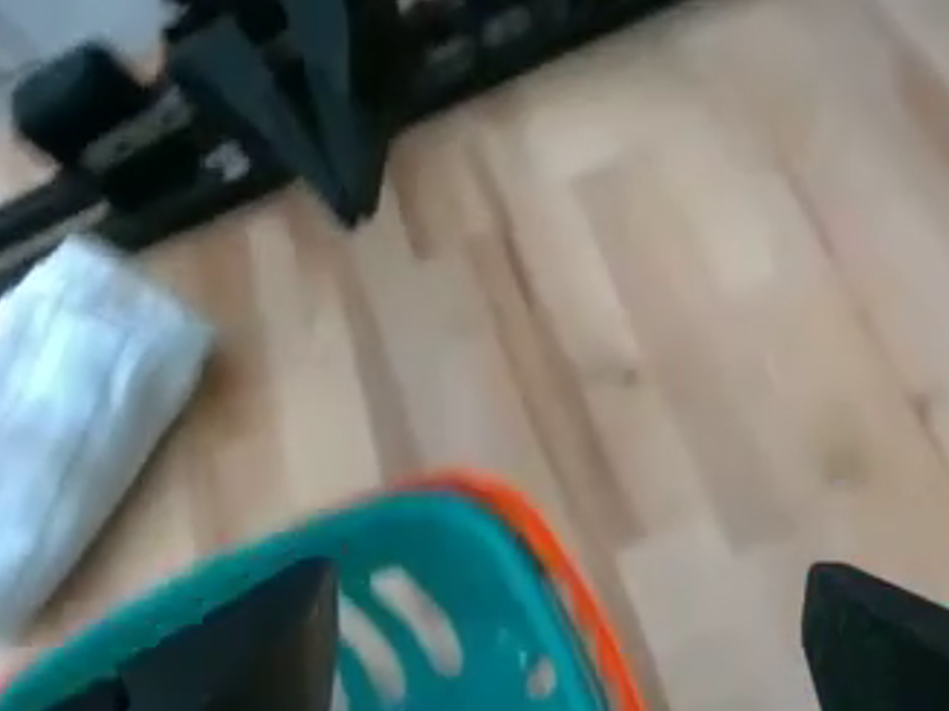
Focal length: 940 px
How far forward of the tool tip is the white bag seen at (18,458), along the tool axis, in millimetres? 317 millimetres
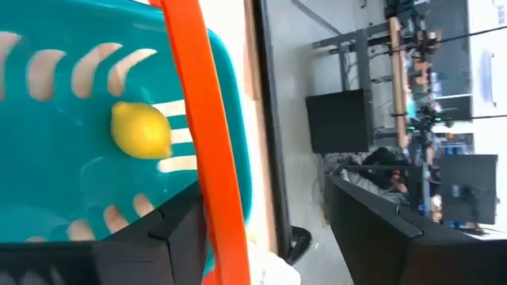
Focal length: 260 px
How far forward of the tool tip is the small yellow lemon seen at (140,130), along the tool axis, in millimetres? 84 millimetres
